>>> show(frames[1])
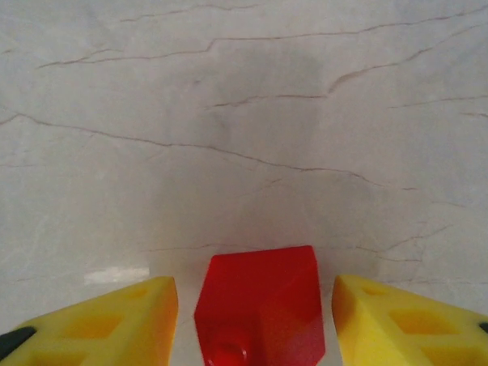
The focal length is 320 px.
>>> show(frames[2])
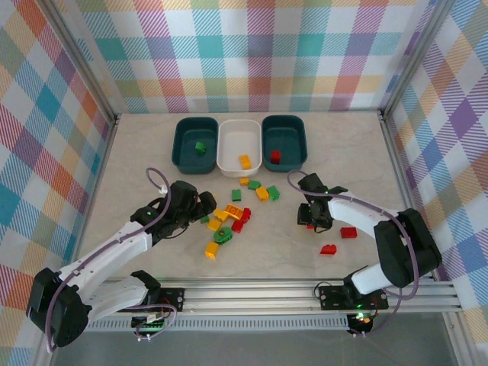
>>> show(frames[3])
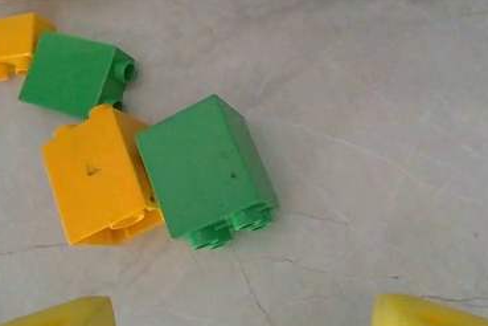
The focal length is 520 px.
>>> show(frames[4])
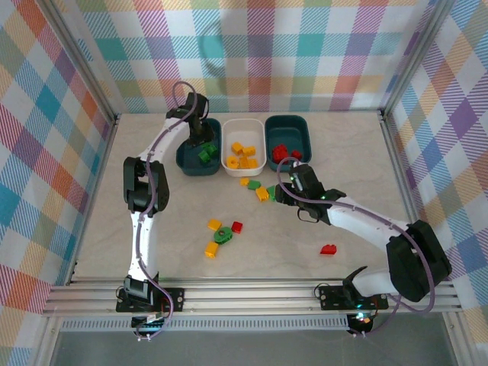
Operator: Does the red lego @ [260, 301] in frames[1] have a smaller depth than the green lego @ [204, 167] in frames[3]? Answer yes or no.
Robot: Yes.
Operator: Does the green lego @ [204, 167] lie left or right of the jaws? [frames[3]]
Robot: left
